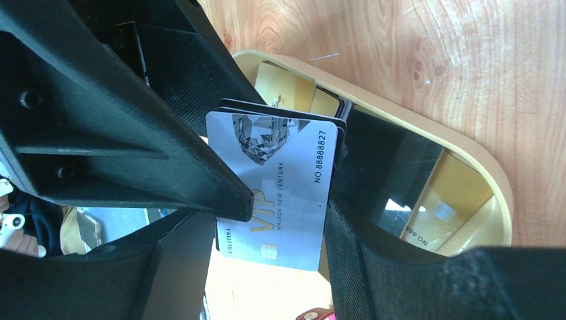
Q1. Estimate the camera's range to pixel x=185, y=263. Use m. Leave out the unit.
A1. 0.096

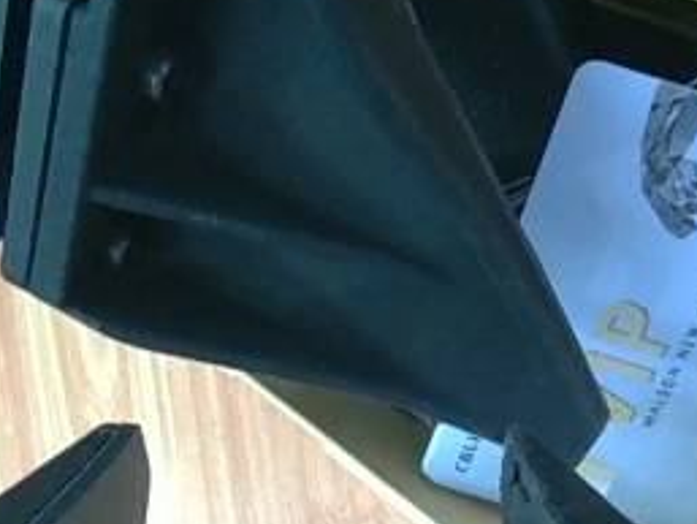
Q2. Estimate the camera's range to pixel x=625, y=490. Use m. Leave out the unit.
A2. 0.206

